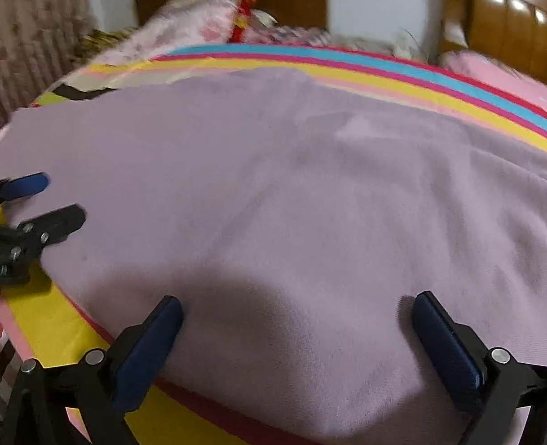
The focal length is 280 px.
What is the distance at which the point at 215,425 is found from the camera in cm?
8.7

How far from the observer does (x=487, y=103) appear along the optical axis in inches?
10.67

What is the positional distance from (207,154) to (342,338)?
6.03 inches

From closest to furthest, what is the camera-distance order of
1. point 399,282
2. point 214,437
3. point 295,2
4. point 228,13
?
point 214,437 < point 399,282 < point 228,13 < point 295,2

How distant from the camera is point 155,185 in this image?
0.18 meters

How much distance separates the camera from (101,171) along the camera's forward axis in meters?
0.20

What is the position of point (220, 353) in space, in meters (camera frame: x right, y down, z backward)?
(-0.022, 0.052, -0.102)

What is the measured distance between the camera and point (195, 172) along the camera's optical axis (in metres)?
0.18

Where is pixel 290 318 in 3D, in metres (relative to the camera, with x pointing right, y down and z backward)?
(0.006, 0.039, -0.109)

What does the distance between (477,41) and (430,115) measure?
1.23 m

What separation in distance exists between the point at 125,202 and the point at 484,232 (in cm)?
22.7

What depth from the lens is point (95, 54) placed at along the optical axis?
4.702ft

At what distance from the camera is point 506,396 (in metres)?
0.04

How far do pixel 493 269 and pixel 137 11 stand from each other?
2475 millimetres

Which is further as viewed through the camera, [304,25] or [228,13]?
[304,25]

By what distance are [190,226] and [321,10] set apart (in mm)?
1574

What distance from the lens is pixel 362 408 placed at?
0.08m

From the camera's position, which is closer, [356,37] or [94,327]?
[94,327]

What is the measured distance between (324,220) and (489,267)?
0.305 ft

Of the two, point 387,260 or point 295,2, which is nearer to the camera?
point 387,260

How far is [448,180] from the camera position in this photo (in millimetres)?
153

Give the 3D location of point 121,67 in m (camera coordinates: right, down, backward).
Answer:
(-0.354, -0.347, -0.491)

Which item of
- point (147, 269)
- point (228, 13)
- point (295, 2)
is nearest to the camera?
point (147, 269)
